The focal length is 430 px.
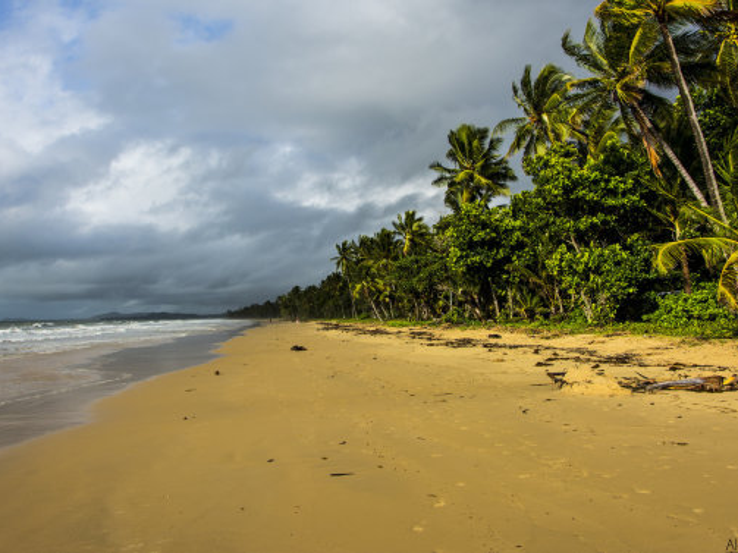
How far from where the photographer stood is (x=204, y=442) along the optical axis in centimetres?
562

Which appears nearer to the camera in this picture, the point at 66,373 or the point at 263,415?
the point at 263,415

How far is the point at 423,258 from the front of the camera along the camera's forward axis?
39670 millimetres

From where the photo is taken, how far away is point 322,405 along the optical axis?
293 inches

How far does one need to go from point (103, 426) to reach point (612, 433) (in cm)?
731

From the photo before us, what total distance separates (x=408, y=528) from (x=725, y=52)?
19641mm

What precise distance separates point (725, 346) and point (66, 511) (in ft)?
46.4

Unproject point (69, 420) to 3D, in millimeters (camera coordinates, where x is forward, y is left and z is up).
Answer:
(7349, 5143, -2472)

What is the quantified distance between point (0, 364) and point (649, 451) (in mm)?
20310

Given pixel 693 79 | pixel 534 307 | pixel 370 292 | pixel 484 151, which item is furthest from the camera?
pixel 370 292

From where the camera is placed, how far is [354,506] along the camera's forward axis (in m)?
3.51

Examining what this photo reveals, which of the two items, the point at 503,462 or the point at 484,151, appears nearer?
the point at 503,462

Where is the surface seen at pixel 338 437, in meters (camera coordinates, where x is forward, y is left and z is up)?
(5.46, 0.39, -2.05)

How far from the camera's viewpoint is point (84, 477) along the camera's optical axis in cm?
455

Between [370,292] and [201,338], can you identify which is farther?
[370,292]

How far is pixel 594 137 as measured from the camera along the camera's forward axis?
81.1 ft

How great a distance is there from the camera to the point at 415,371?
11.0m

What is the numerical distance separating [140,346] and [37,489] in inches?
930

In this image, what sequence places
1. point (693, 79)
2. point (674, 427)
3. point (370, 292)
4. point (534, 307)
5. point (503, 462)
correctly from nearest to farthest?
1. point (503, 462)
2. point (674, 427)
3. point (693, 79)
4. point (534, 307)
5. point (370, 292)

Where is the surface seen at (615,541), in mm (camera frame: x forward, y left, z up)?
(2793, -1591, -1716)

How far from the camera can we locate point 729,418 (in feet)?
17.7

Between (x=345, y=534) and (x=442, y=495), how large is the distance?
37.7 inches

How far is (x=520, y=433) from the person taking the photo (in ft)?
17.2
